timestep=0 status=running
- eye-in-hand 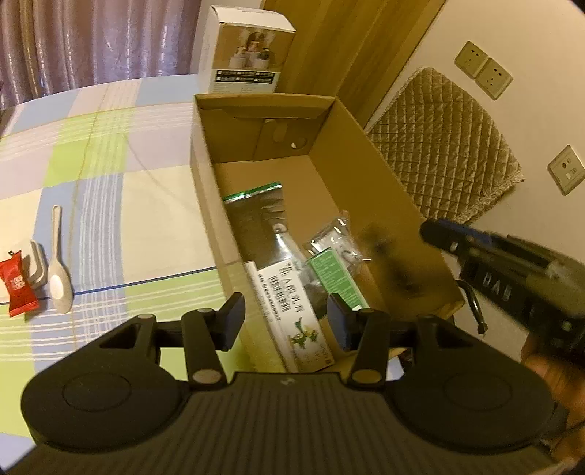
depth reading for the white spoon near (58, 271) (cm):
23.9
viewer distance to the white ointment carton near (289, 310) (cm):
26.4
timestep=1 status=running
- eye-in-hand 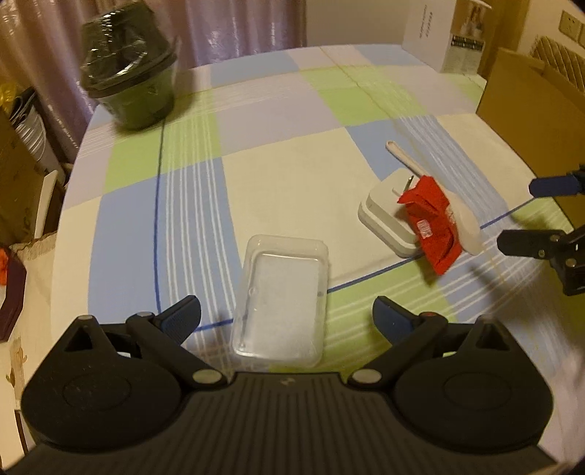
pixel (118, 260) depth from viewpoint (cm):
21.2
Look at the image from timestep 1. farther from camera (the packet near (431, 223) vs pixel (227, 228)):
pixel (227, 228)
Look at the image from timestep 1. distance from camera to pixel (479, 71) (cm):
43.8
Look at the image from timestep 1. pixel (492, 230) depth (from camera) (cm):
21.8
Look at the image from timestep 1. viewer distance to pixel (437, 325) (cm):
8.4
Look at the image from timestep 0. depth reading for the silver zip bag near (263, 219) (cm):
31.8
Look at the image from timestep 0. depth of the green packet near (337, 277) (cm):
28.4
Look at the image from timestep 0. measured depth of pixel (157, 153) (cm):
38.2
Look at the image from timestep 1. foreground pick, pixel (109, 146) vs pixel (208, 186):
pixel (208, 186)
